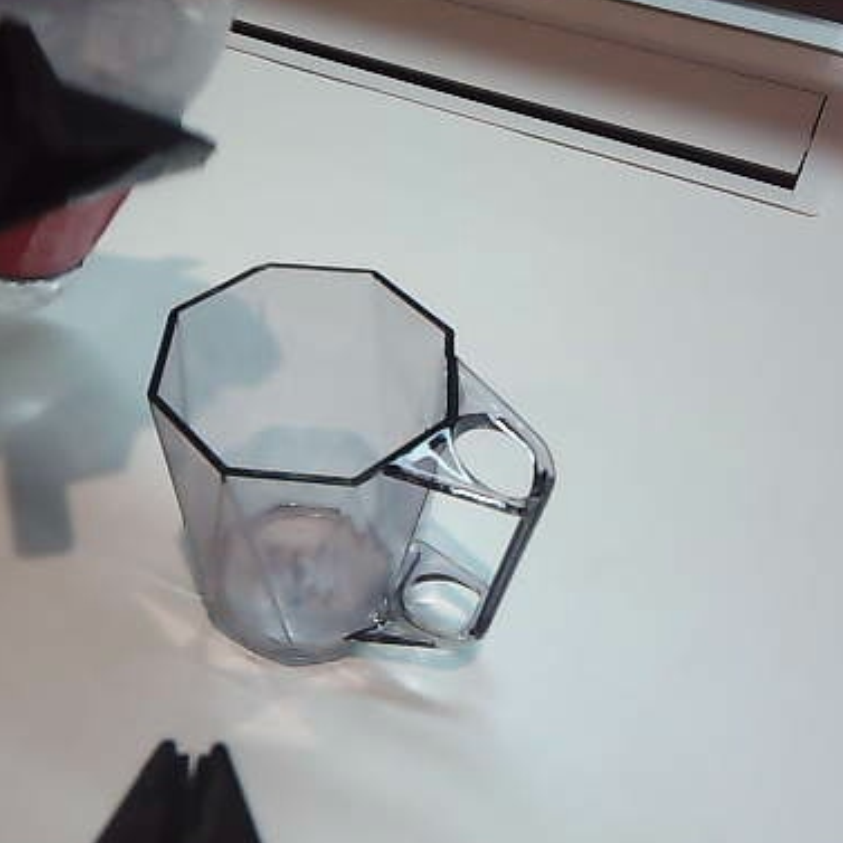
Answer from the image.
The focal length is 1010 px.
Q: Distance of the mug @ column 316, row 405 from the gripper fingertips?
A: around 220mm
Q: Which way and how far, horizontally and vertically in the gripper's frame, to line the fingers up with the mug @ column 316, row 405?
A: 12mm to the right, 85mm down
